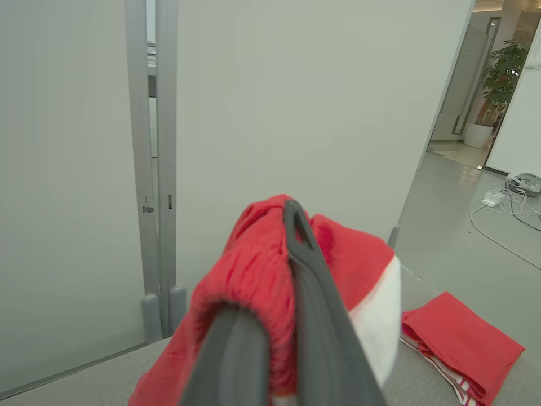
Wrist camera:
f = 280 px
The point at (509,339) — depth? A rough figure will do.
20 in.
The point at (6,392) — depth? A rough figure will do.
23 in.
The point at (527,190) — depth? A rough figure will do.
104 in.
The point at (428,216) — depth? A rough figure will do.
79 in.
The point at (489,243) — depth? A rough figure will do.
68 in.
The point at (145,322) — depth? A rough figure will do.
28 in.
